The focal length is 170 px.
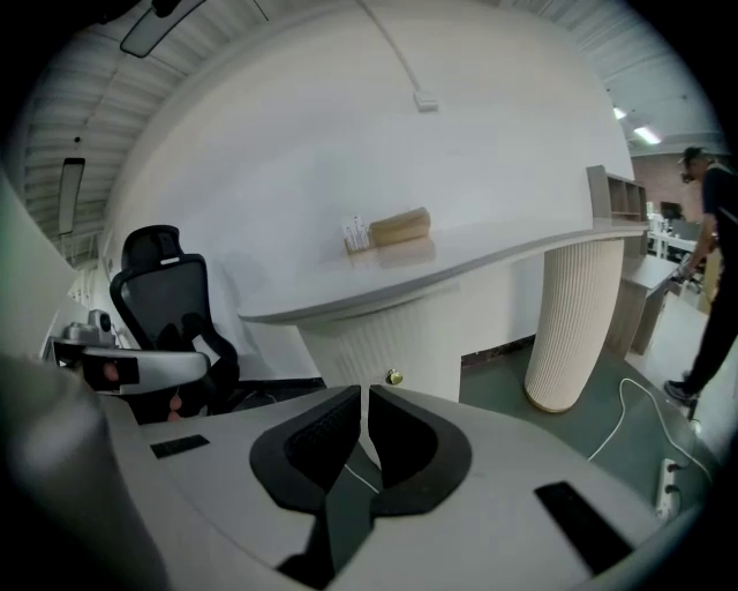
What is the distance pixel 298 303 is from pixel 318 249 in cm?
58.3

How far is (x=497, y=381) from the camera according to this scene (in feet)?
2.267

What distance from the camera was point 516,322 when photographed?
29.04 inches

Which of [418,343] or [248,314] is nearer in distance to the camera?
[248,314]

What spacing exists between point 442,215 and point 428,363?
576mm

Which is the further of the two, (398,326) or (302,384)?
(302,384)

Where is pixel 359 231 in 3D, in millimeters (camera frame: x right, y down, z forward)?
(-28, -235, 593)

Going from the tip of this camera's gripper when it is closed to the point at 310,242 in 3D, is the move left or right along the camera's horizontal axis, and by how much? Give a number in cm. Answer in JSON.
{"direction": "left", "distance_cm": 22.9}

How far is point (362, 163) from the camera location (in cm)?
56.7

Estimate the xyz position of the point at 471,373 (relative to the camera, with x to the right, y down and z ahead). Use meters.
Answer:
(0.547, 0.398, 0.797)

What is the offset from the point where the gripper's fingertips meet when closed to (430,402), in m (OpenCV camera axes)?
(0.041, 0.002, -0.025)

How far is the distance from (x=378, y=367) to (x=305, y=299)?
0.519ft

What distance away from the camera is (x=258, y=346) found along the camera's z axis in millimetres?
919

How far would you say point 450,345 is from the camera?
29.3 centimetres

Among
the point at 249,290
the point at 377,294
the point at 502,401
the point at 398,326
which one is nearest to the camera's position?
the point at 377,294

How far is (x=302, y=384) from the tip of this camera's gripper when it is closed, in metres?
1.110

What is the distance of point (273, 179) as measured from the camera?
60.5cm

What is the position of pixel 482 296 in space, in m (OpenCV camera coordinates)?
(0.525, -0.008, 0.709)

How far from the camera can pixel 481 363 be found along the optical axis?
825 millimetres

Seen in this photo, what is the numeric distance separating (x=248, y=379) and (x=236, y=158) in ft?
4.412

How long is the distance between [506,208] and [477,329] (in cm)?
56.7

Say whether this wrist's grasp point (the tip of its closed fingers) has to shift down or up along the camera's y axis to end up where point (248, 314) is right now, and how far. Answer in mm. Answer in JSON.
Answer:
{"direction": "up", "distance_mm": 34}

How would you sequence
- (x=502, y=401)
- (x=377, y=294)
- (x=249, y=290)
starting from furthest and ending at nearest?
(x=249, y=290), (x=502, y=401), (x=377, y=294)

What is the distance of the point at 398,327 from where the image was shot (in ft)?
0.778

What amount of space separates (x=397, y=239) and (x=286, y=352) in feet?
2.718

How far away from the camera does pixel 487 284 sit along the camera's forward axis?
2.262 feet

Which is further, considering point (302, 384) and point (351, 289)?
point (302, 384)
